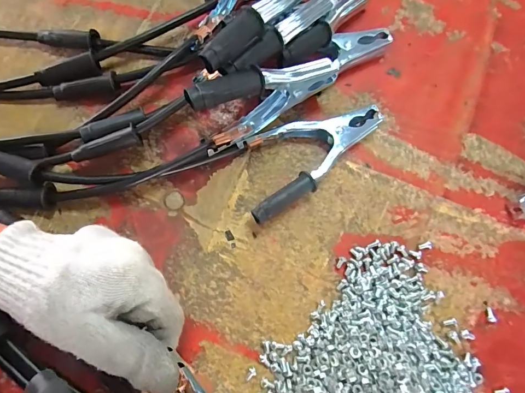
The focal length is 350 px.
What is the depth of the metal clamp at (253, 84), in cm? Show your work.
Edge pixels: (197, 109), (339, 69)
Actual span ≈ 12.9 cm
Apparent span = √((339 - 197)² + (109 - 69)²) = 148 px
Distance = focal length · actual span / apparent span = 350 · 12.9 / 148 = 30.5 cm
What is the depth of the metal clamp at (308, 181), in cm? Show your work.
Edge pixels: (255, 221), (376, 106)
Actual span ≈ 15.7 cm
Apparent span = √((376 - 255)² + (221 - 106)²) = 167 px
Distance = focal length · actual span / apparent span = 350 · 15.7 / 167 = 32.9 cm
